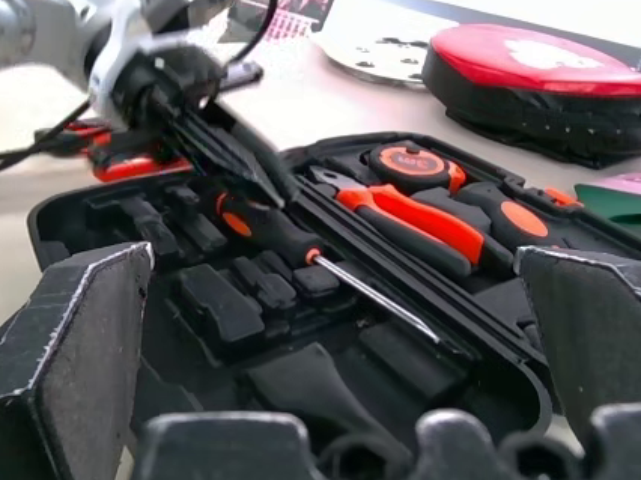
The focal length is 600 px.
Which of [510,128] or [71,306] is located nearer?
[71,306]

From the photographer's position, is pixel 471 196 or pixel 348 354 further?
pixel 471 196

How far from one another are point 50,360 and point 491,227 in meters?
0.309

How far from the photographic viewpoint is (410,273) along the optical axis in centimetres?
28.9

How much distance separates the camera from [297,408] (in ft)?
0.687

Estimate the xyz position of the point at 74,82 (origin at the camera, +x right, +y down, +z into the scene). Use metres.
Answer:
(-0.143, -0.092, 0.340)

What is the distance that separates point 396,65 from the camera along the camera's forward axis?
739mm

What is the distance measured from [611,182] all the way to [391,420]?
0.322 meters

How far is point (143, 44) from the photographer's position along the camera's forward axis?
0.977ft

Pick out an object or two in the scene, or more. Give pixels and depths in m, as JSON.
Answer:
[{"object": "screwdriver", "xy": [316, 258], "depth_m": 0.290}]

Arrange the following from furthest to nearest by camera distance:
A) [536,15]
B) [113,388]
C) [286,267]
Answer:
[536,15] → [286,267] → [113,388]

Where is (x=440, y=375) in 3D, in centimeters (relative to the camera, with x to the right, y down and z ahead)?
(4.9, 5.5, 24.5)

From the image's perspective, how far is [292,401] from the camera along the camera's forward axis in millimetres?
211

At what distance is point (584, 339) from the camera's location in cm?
8.4

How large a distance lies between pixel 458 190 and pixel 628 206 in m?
0.109

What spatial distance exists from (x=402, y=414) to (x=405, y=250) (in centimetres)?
9.7

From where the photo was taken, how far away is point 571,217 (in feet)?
1.183

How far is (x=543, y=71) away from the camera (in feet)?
1.704
